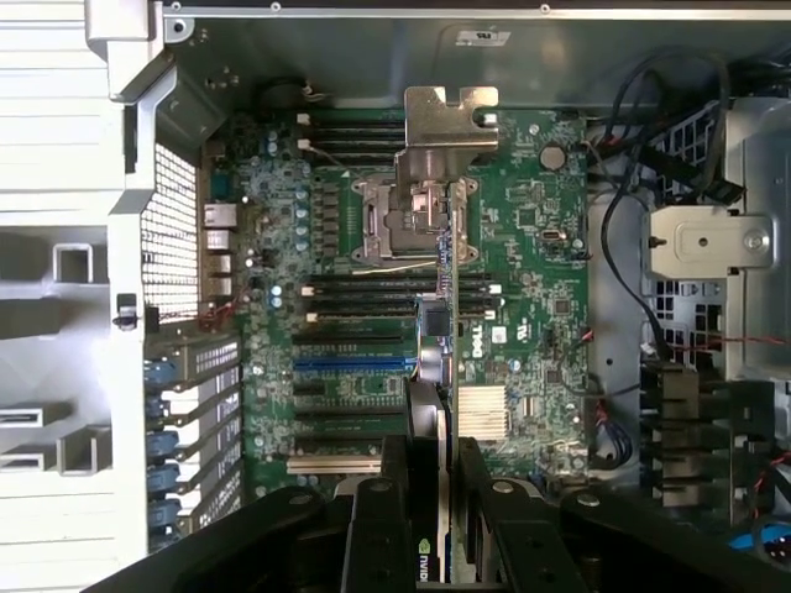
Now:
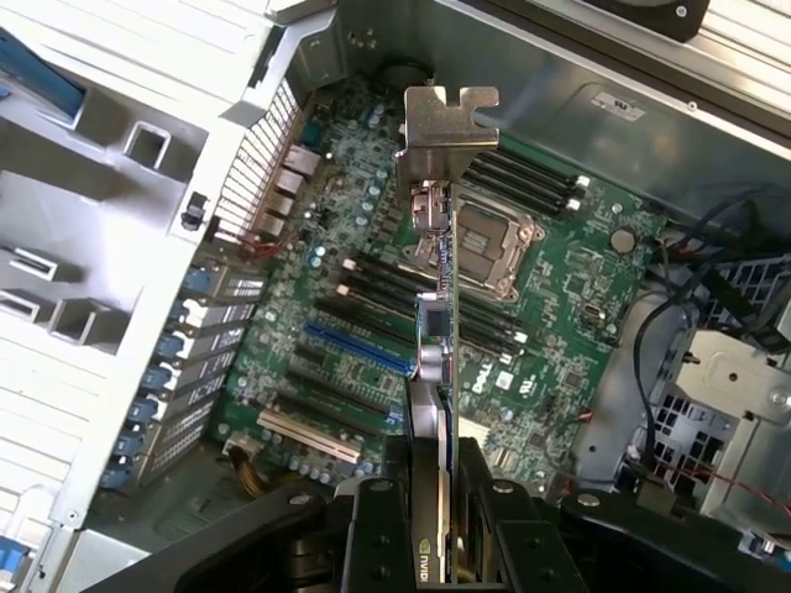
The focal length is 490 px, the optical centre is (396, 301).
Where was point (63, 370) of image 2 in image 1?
[92, 501]
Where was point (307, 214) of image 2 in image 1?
[248, 262]
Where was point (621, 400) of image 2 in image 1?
[615, 306]
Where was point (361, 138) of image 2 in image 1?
[268, 170]
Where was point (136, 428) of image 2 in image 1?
[168, 530]
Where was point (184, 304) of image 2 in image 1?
[162, 398]
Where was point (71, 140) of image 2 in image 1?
[4, 289]
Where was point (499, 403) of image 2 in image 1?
[504, 357]
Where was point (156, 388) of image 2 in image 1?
[169, 486]
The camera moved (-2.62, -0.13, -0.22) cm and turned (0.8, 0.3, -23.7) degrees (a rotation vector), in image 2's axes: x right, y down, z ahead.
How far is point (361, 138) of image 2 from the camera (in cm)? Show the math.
Match in image 1: (268, 170)
Lens distortion: small
Without the rotation = (268, 170) rotated by (-0.8, -0.3, 23.7) degrees = (328, 136)
Disparity in x = 328 - 361 = -33 px
Pixels from centre = 328 - 396 = -68 px
Depth = (focal length × move right - pixels from centre × move ahead) / disparity = (490 × (-2.62) - (-68) × (-0.22)) / (-33) = (-1283.8 - 14.96) / (-33) = -1298.76 / (-33) = 39.4 cm
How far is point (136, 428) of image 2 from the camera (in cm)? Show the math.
Match in image 1: (168, 530)
Lens distortion: small
Without the rotation = (168, 530) rotated by (-0.8, -0.3, 23.7) degrees = (89, 426)
Disparity in x = 89 - 136 = -47 px
Pixels from centre = 89 - 396 = -307 px
Depth = (focal length × move right - pixels from centre × move ahead) / disparity = (490 × (-2.62) - (-307) × (-0.22)) / (-47) = (-1283.8 - 67.54) / (-47) = -1351.34 / (-47) = 28.8 cm
